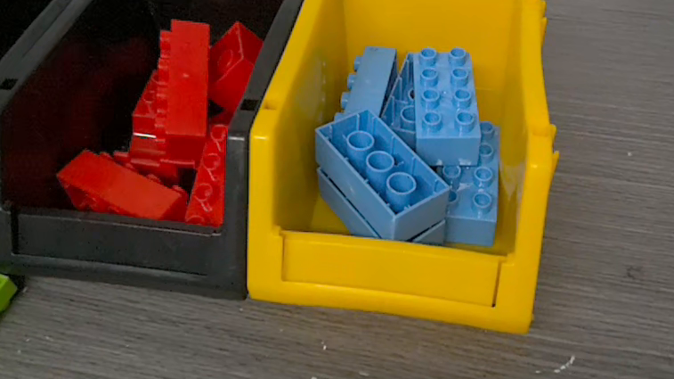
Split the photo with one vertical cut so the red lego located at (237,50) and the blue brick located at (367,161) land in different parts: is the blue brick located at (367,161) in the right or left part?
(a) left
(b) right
(b) right
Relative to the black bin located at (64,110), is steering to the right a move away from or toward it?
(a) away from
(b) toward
(a) away from
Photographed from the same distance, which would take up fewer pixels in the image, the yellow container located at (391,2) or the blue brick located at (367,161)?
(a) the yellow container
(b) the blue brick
(b) the blue brick
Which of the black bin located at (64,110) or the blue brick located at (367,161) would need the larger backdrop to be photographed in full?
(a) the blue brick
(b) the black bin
(b) the black bin
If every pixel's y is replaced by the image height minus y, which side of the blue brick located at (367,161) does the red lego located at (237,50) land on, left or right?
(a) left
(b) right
(a) left
